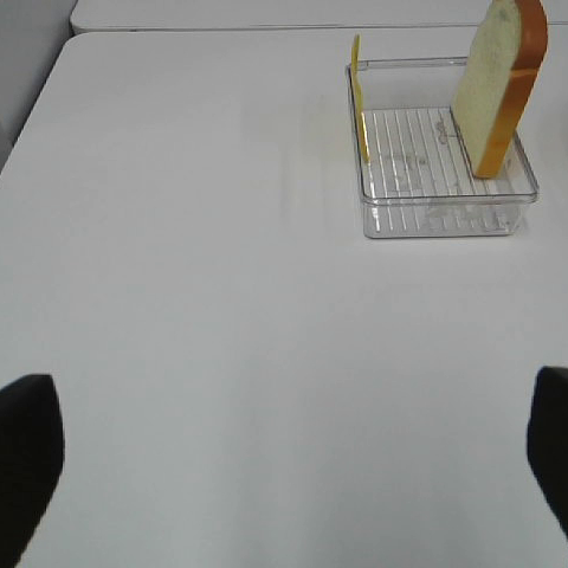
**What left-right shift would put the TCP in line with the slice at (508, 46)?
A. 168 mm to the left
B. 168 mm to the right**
B.

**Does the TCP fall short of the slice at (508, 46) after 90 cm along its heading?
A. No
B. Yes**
A.

